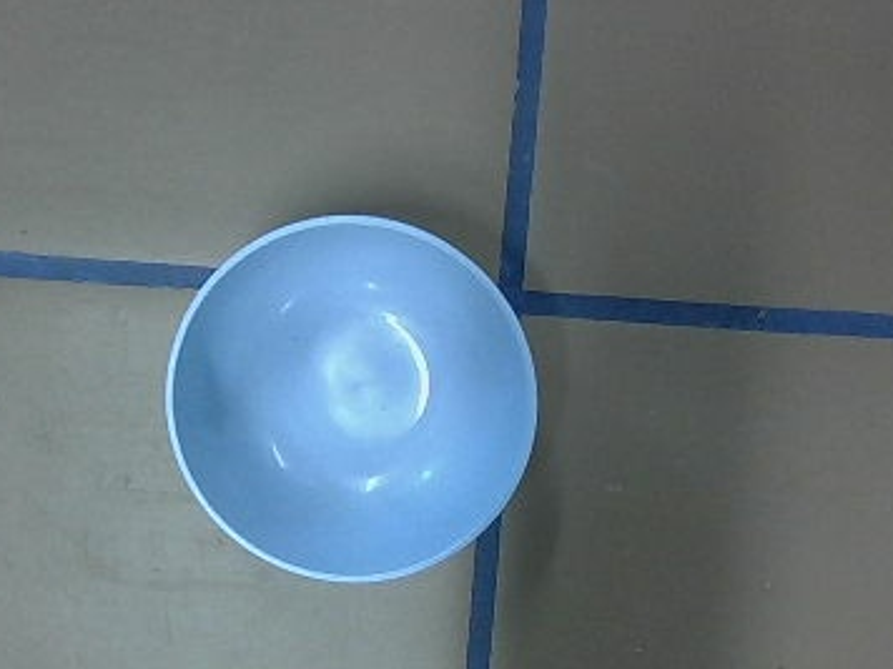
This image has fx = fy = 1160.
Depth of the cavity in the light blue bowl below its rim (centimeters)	4.7
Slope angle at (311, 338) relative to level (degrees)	18
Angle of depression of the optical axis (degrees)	85
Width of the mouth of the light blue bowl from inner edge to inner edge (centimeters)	12.7
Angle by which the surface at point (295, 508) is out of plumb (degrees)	28
